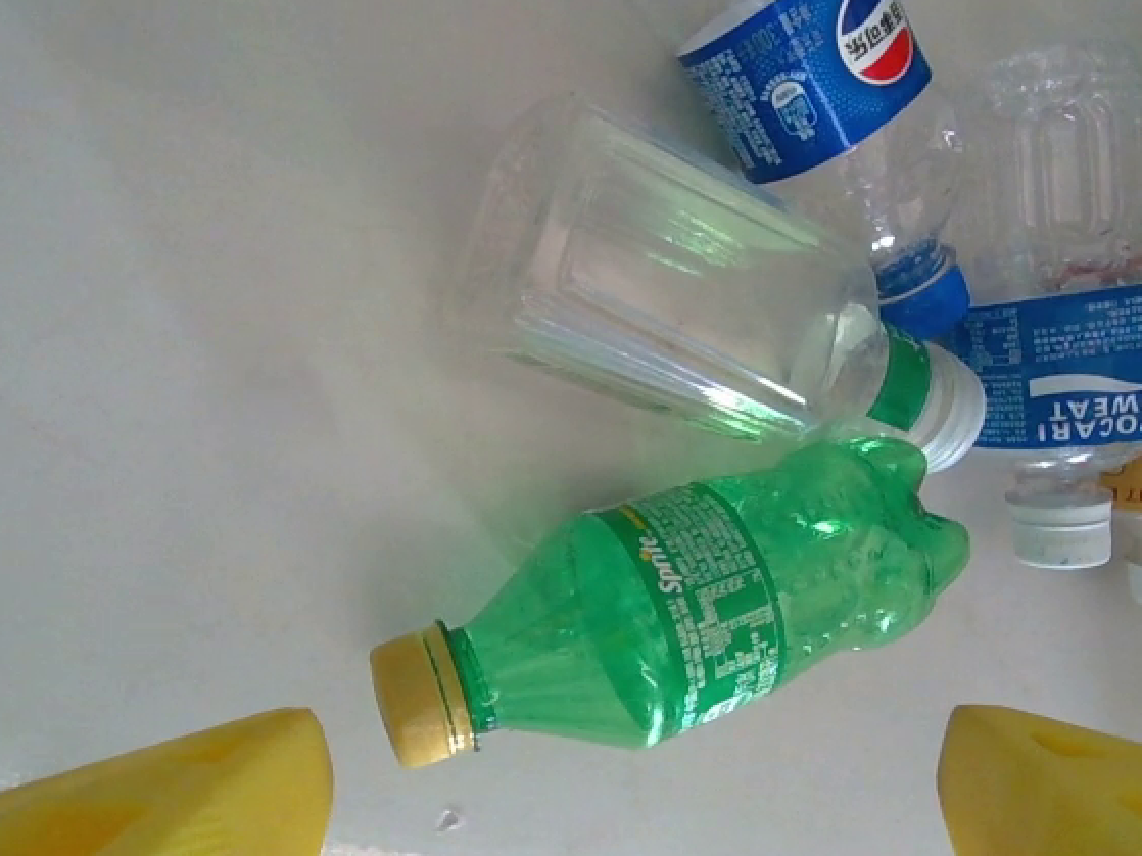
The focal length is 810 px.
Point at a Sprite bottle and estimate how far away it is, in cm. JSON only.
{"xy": [681, 626], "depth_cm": 18.1}
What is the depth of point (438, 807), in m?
0.22
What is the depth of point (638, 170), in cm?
17.4
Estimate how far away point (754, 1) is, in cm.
19.3
